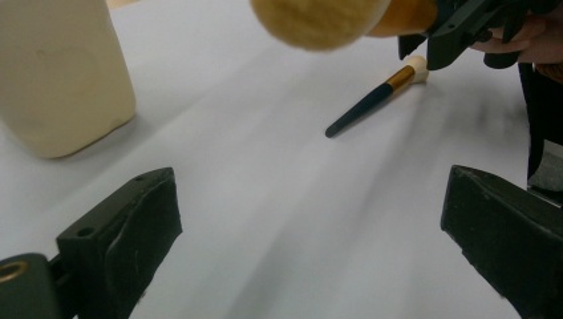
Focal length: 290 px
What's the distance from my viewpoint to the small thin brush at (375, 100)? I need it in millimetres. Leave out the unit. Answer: 287
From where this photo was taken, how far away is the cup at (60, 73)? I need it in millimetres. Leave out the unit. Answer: 171
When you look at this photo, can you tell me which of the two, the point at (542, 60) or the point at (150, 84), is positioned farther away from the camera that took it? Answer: point at (150, 84)
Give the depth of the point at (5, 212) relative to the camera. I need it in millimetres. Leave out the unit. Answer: 179
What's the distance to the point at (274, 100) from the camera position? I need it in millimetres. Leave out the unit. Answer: 285
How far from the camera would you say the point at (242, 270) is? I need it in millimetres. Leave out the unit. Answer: 174
